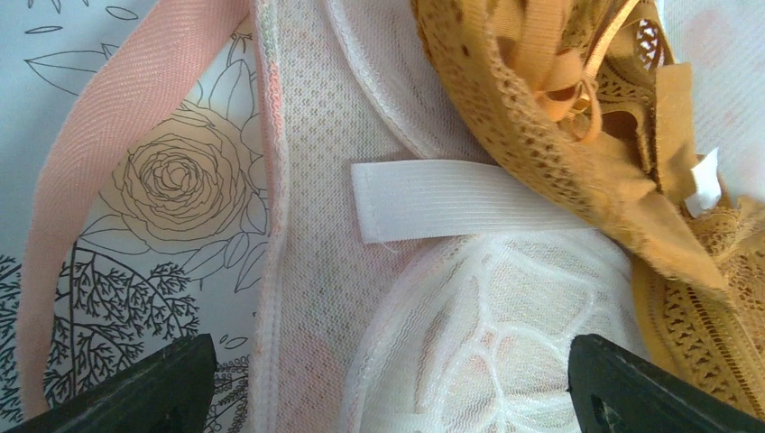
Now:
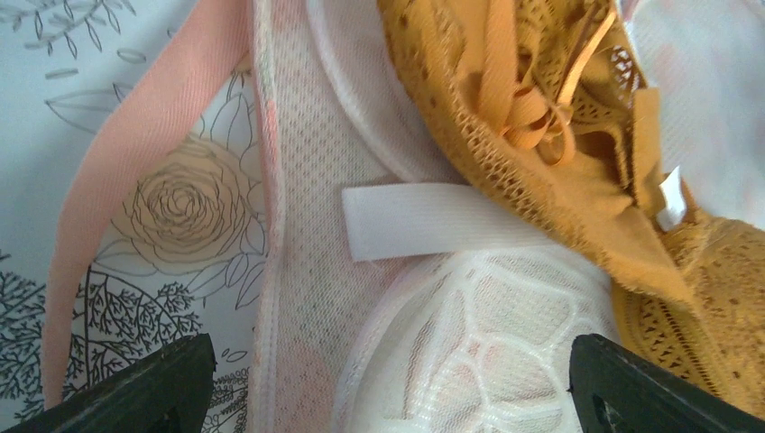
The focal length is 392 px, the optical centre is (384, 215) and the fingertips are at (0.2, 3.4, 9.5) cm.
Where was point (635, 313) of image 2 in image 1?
[659, 304]
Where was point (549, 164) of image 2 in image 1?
[573, 141]
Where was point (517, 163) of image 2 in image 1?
[554, 129]
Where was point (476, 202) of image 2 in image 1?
[495, 181]
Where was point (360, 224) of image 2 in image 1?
[371, 203]
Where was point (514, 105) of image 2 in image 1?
[554, 63]
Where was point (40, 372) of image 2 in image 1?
[18, 357]
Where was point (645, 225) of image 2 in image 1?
[671, 211]
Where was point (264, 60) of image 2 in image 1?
[267, 19]
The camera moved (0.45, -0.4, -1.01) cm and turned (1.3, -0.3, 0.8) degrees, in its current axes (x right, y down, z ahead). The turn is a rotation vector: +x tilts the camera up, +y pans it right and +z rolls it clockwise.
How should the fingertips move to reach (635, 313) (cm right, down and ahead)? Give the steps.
Same point in image 1: (659, 304)
Lens distortion: small
Corrected for the turn = (659, 304) rotated by (-1.3, 0.3, -0.8) degrees = (665, 310)
Shift in x = 665 − 635 = 30 px
Pixels from centre = 665 − 384 = 281 px
Depth = (focal length × move right − pixels from centre × move ahead) ÷ shift = (392 × 0.45 − 281 × (-1.01)) ÷ 30 = (176.4 − (-283.81)) ÷ 30 = 460.21 ÷ 30 = 15.3 cm
Right of the camera = (x − centre x) × depth ÷ focal length = (635 − 384) × 15.3 ÷ 392 = 9.8 cm
Down from the camera = (y − centre y) × depth ÷ focal length = (313 − 215) × 15.3 ÷ 392 = 3.8 cm
From the fingertips = (right, down, depth) − fingertips = (9.8, 3.8, 15.3) − (0.2, 3.4, 9.5) = (9.6, 0.4, 5.8) cm
Between the fingers? no
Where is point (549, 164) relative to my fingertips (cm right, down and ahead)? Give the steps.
Same point in image 1: (573, 141)
Lens distortion: small
Corrected for the turn = (573, 141) rotated by (-1.3, 0.3, -0.8) degrees = (574, 147)
Shift in x = 574 − 549 = 25 px
Pixels from centre = 574 − 384 = 190 px
Depth = (focal length × move right − pixels from centre × move ahead) ÷ shift = (392 × 0.45 − 190 × (-1.01)) ÷ 25 = (176.4 − (-191.9)) ÷ 25 = 368.3 ÷ 25 = 14.7 cm
Right of the camera = (x − centre x) × depth ÷ focal length = (549 − 384) × 14.7 ÷ 392 = 6.2 cm
Down from the camera = (y − centre y) × depth ÷ focal length = (164 − 215) × 14.7 ÷ 392 = -1.9 cm
From the fingertips = (right, down, depth) − fingertips = (6.2, -1.9, 14.7) − (0.2, 3.4, 9.5) = (6.0, -5.3, 5.2) cm
Between the fingers? no
